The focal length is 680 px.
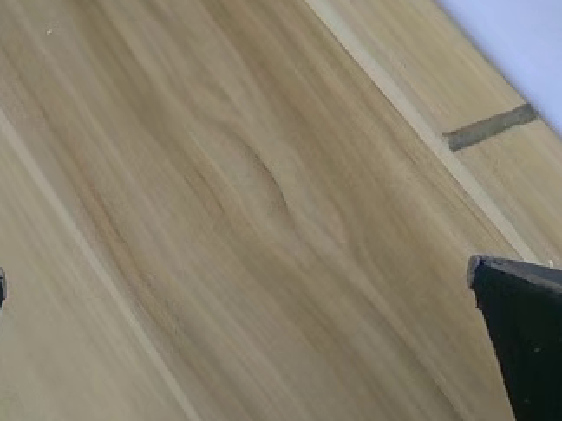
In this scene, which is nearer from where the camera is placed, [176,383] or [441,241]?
[176,383]

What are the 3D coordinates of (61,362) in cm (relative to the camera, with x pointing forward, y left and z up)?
(21.4, 7.1, -5.0)

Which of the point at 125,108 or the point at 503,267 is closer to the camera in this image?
the point at 503,267

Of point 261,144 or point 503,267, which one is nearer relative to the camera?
point 503,267

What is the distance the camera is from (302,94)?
0.28 m

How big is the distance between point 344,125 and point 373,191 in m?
0.03

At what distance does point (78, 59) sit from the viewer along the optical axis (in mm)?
258

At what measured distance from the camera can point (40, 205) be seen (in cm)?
23.2

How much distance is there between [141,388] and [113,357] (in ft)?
0.04

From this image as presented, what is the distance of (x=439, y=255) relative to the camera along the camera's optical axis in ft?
0.87

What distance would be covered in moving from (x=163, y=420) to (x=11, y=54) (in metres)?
0.15

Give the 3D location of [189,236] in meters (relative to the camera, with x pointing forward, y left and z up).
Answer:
(0.243, 0.033, -0.010)

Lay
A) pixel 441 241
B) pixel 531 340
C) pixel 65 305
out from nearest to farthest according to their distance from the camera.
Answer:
1. pixel 531 340
2. pixel 65 305
3. pixel 441 241

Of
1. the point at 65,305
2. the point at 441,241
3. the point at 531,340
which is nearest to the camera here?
the point at 531,340

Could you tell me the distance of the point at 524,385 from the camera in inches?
3.69

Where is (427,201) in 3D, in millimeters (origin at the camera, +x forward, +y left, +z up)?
(274, -56, 3)

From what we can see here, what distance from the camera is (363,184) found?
269mm

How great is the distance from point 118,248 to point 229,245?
40 millimetres

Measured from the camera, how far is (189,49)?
0.893ft

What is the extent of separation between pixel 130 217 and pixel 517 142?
162 millimetres

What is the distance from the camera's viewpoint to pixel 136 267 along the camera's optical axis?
0.23 meters

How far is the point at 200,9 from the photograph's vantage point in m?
0.28

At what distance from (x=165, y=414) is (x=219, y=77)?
13.1 cm
